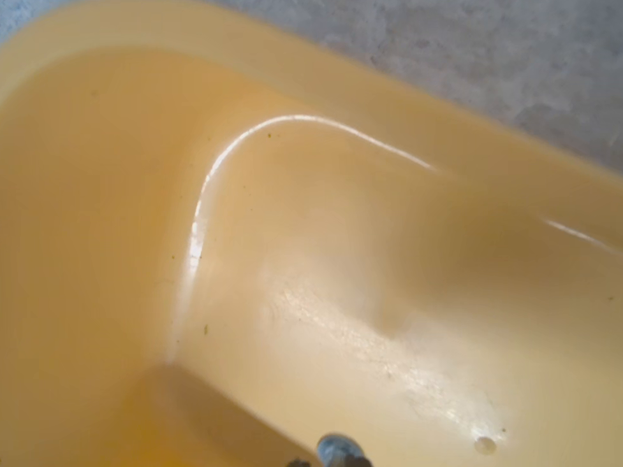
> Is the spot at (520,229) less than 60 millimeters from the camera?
no
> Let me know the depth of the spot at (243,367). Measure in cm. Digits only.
15
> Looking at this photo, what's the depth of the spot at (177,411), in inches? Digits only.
7
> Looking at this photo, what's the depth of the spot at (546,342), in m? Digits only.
0.11
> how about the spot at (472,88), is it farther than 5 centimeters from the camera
yes
